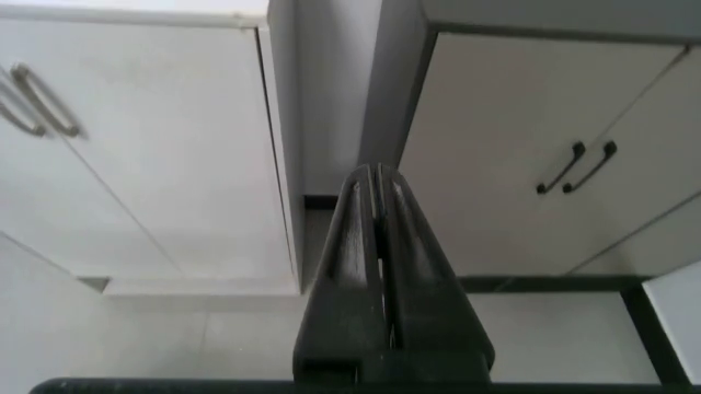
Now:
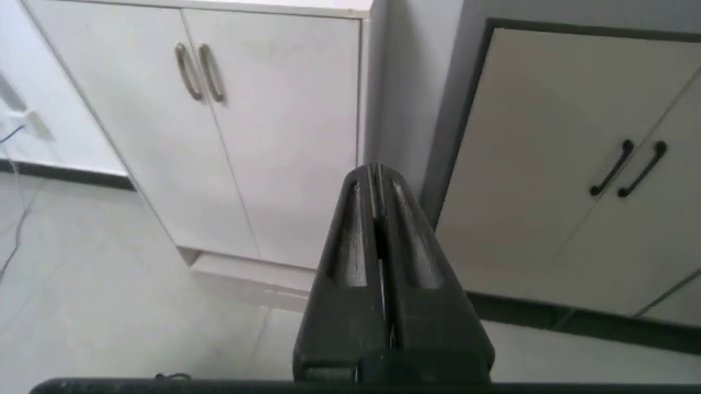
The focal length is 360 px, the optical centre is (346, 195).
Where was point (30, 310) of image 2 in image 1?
out of view
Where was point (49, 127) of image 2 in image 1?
out of view
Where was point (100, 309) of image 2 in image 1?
out of view
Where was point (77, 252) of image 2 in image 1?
out of view
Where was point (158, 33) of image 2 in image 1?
out of view
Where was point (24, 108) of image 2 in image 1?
out of view
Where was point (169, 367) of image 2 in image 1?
out of view
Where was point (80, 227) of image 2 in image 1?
out of view
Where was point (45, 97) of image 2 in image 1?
out of view
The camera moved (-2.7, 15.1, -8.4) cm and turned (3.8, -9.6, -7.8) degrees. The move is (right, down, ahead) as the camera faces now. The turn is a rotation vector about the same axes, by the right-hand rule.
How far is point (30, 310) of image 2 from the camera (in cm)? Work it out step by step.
Match in image 1: out of view, so can't triangulate
Estimated depth ≈ 104.0 cm
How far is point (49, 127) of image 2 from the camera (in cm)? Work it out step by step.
Match in image 1: out of view, so can't triangulate
Estimated depth ≈ 140.2 cm
